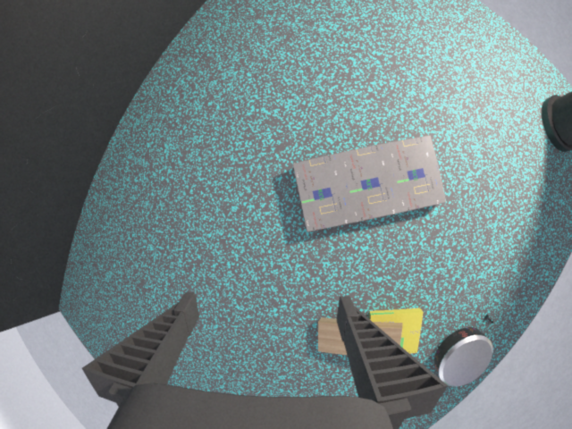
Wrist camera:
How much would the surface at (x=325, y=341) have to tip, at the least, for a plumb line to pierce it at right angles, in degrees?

13°

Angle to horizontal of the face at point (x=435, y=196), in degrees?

0°

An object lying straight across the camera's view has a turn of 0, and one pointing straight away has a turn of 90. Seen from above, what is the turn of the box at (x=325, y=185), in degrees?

12°

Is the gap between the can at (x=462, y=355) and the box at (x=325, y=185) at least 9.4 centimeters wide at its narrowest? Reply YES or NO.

YES

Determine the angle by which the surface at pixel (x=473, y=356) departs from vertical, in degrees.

90°

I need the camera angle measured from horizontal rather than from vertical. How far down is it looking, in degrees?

78°

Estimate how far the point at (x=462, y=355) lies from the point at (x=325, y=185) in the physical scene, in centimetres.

28.4 centimeters

